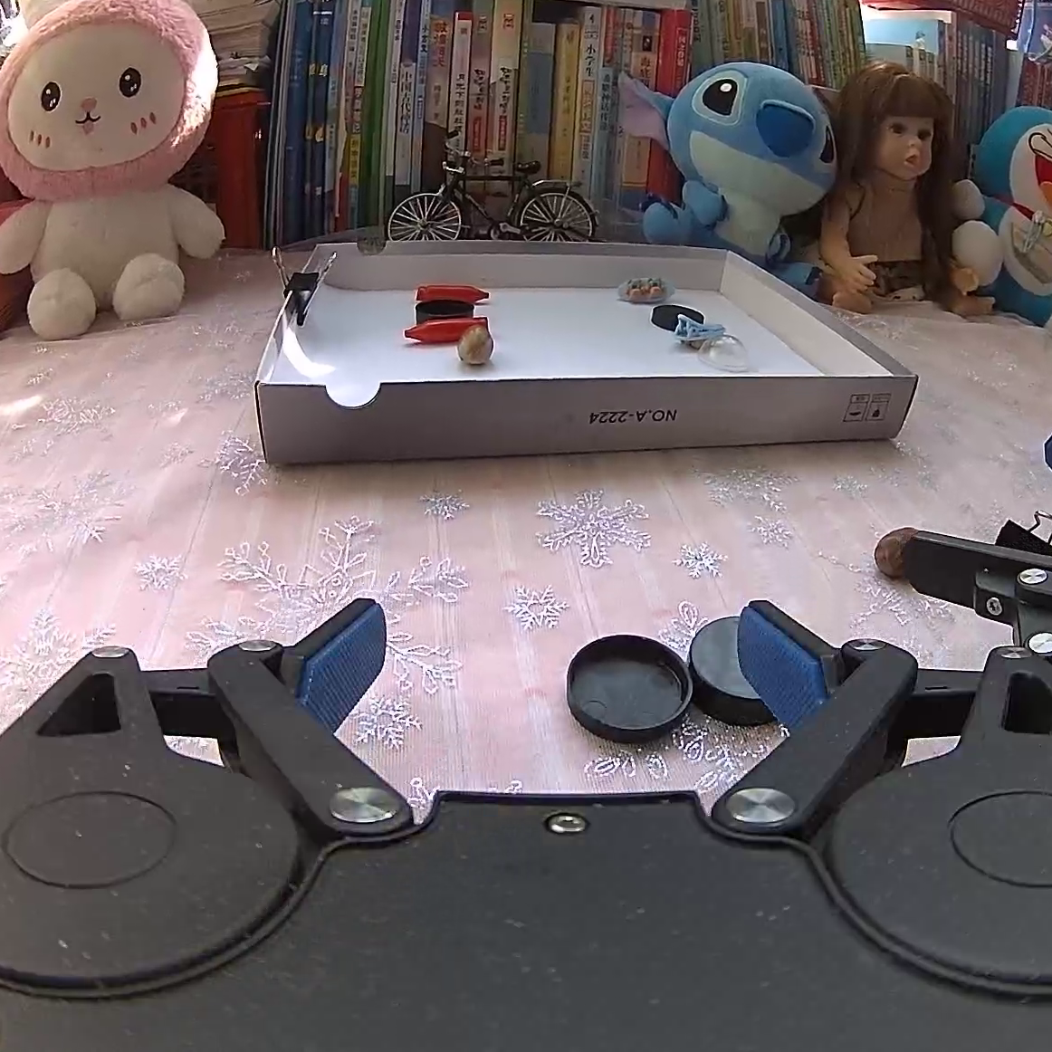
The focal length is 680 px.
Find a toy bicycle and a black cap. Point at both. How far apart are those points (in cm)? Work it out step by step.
Toy bicycle: at (494, 206), depth ≈ 56.3 cm
Black cap: at (630, 688), depth ≈ 17.5 cm
Gap across the image ≈ 28.5 cm
Depth gap = 56.3 - 17.5 = 38.8 cm
Straight-line distance = √(gap across the image² + depth gap²) = √(28.5² + 38.8²) = 48.1 cm
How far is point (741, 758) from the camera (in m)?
0.158
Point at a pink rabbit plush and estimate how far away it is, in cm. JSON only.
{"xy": [105, 138], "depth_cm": 31.8}
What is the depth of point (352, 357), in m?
0.336
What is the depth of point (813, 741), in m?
0.070
